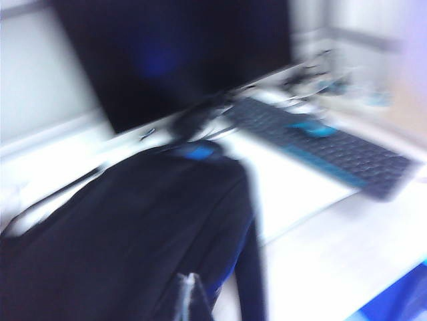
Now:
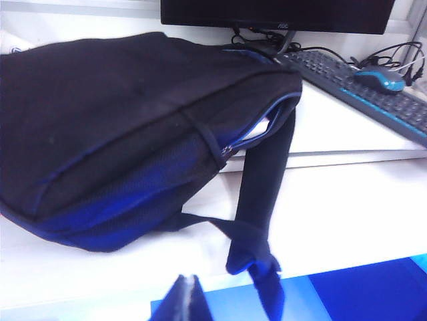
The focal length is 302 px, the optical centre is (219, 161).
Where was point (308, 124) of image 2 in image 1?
[266, 201]
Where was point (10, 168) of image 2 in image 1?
out of view
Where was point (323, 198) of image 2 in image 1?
[296, 268]
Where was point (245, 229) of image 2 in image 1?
out of view
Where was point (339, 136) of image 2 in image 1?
[293, 205]
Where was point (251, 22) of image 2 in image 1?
[187, 102]
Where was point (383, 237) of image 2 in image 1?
[348, 290]
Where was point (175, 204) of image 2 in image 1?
out of view
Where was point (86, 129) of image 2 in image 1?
out of view
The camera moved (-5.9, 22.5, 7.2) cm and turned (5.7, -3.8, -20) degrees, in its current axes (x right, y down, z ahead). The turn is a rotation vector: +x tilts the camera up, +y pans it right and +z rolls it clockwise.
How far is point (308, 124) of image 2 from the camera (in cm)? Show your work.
In image 1: (266, 201)
Lens distortion: small
Without the rotation = (266, 201) rotated by (-5.7, 3.8, 20) degrees = (265, 250)
Disparity in y = 250 − 124 = 126 px
Pixels from centre = 250 − 161 = 89 px
Depth = (focal length × move down − pixels from centre × move ahead) / disparity = (302 × 22.5 − 89 × 7.2) / 126 = (6795 − 640.8) / 126 = 6154.2 / 126 = 48.8 cm
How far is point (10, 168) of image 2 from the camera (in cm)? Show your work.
In image 1: out of view, so can't triangulate
Estimated depth ≈ 25.9 cm
